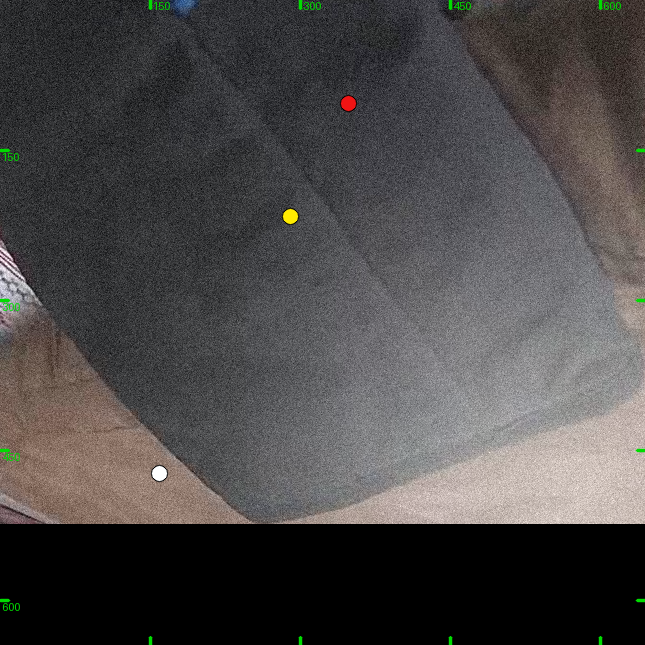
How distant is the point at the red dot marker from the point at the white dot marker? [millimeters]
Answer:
271 mm
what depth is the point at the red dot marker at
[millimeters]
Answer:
117 mm
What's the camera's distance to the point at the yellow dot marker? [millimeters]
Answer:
132 mm
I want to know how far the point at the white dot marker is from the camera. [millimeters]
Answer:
316 mm
